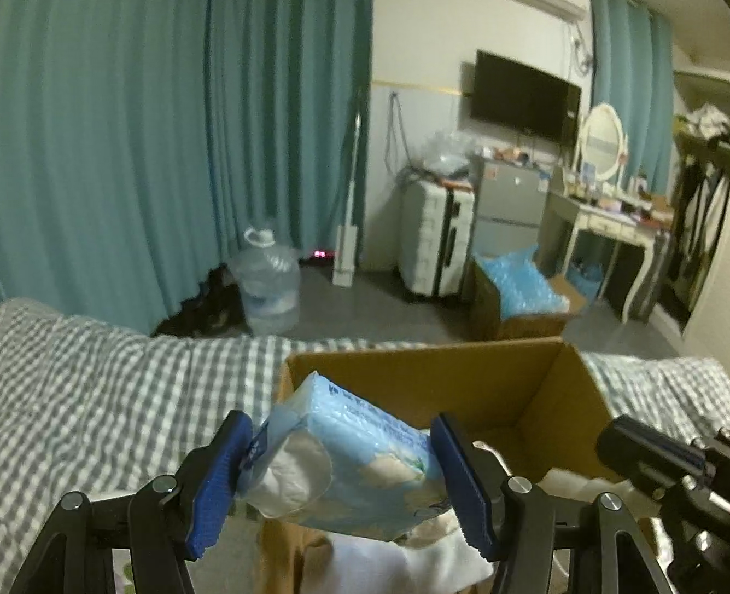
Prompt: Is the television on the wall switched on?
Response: No, the television's screen is dark.

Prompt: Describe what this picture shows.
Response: A gripper with blue pads holds a light blue plastic-wrapped pack over an open cardboard box on a bed, with teal curtains, a suitcase, a small fridge and a dressing table in the room behind.

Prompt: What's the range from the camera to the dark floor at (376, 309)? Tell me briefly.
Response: It's 5.8 feet away.

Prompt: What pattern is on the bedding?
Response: A checkered pattern

